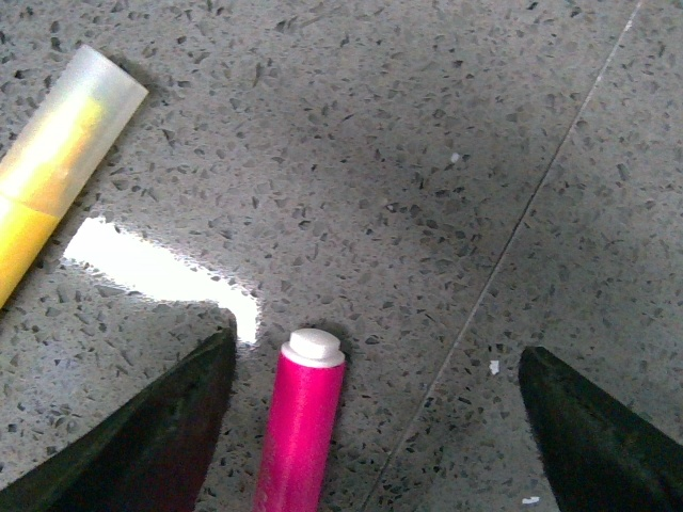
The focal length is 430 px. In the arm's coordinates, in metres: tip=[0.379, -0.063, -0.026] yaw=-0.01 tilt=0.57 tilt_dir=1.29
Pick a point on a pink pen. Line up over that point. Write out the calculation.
Pink pen: pixel (301, 428)
Where the gripper would land: (369, 351)
Offset right in the image ≈ -0.018 m
Offset up in the image ≈ -0.014 m
Image right, in the arm's axes = (cos(yaw), sin(yaw)) = (cos(-0.01), sin(-0.01)) = (1.000, -0.010)
Image up, in the arm's axes = (-sin(yaw), cos(yaw)) = (0.010, 1.000)
Move = offset right * image right + offset up * image up = -0.018 * (1.000, -0.010) + (-0.014) * (0.010, 1.000) = (-0.018, -0.014) m
Target = tip + move = (0.379, -0.063) + (-0.018, -0.014) = (0.361, -0.077) m
Length of the move = sqrt((-0.018)^2 + (-0.014)^2) = 0.023 m
Already lined up (within 0.02 m)? 0.023 >= 0.02, so no
